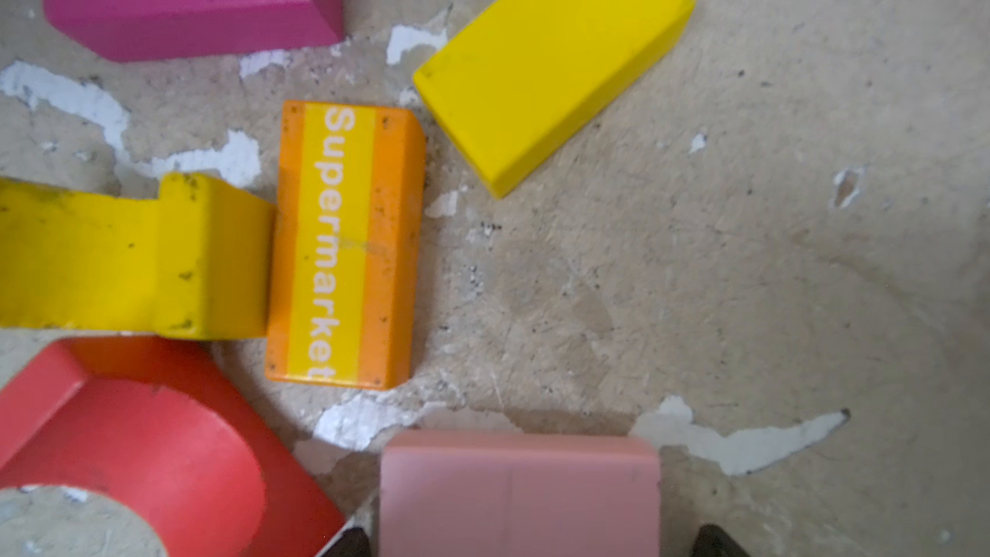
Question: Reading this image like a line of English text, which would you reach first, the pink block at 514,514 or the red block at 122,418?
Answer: the red block

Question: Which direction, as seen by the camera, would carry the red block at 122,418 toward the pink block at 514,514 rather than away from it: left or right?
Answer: right

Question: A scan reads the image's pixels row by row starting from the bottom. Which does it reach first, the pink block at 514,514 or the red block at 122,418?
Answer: the pink block

